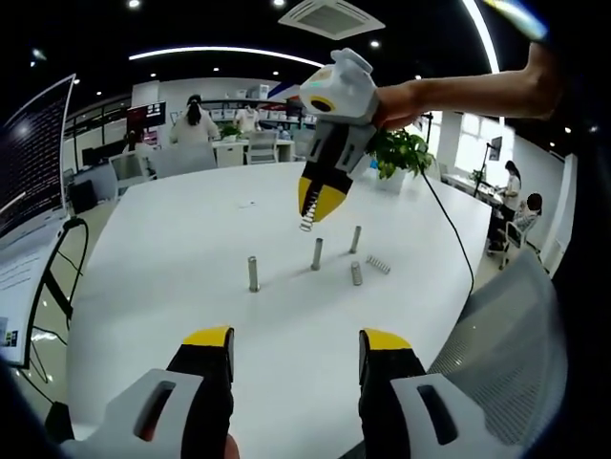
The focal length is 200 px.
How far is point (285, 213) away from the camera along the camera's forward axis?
0.547m

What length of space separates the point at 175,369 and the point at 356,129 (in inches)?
9.87

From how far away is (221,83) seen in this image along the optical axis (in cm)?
408.1

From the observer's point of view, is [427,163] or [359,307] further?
[427,163]

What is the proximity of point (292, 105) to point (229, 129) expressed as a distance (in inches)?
59.93

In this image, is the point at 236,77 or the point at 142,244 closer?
the point at 142,244

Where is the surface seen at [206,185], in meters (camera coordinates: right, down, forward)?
(-0.386, -0.220, 0.750)

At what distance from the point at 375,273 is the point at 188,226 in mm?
443

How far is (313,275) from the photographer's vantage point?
1.109 feet

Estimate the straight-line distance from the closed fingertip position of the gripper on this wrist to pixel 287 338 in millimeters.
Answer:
133

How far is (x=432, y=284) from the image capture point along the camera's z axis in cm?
33.0

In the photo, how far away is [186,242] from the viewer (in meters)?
0.389

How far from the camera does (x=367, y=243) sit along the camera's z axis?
448mm

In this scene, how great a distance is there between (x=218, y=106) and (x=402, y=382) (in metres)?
6.016

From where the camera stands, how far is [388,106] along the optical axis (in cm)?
18.3

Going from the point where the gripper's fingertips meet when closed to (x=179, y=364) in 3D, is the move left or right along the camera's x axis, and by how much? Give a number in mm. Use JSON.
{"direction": "left", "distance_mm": 53}

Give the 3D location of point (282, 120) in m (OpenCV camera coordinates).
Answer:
(-0.502, -3.259, 4.872)

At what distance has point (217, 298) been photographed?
0.273 m

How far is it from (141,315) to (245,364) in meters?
0.178

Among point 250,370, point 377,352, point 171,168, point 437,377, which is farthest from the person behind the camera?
point 171,168

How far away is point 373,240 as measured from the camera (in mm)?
460

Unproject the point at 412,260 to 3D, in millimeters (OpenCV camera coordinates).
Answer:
(250, 49, 396)

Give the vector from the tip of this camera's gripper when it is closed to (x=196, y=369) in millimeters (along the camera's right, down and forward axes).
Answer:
(-44, -7, -56)

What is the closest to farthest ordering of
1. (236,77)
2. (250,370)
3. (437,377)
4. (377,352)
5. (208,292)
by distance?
(437,377) → (377,352) → (250,370) → (208,292) → (236,77)

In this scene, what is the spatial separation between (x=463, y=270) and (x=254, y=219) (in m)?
0.550

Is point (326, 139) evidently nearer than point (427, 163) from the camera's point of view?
Yes

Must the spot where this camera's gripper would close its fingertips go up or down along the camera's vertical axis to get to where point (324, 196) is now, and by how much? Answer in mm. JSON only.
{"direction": "up", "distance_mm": 106}
